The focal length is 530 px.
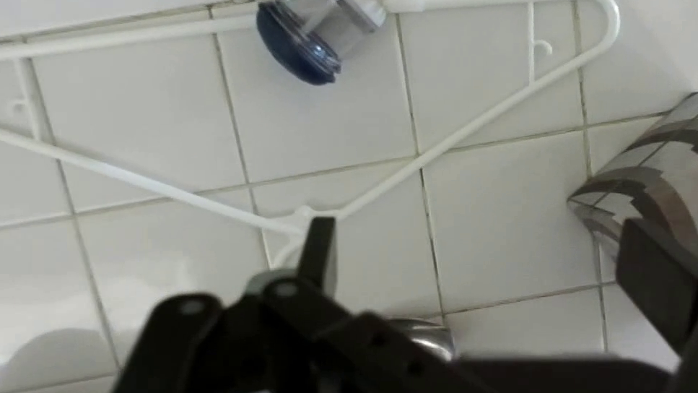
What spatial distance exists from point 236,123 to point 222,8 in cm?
7.0

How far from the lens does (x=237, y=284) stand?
36.2 centimetres

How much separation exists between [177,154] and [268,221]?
0.233 ft

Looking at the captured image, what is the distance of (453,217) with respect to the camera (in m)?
0.353

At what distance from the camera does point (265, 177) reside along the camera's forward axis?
34.5cm

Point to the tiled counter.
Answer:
(509,205)

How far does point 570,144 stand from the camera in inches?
13.43

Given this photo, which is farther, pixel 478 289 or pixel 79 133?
pixel 478 289

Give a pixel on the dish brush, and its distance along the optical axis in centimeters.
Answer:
[328,16], 28.1 centimeters

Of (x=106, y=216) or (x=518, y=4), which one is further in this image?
(x=106, y=216)

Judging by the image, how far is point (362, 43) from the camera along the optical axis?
32.6 cm

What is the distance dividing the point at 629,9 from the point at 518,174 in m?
0.125

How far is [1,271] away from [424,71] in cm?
30.1

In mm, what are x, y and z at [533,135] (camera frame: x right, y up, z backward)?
(122, 40, -341)

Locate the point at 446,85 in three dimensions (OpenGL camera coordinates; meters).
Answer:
(0.062, 0.071, -0.332)

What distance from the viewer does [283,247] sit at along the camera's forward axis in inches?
13.98

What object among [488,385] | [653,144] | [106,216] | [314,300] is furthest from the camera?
[106,216]

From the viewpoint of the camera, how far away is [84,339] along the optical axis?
0.371 meters

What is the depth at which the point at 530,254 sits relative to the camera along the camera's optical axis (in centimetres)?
36.0
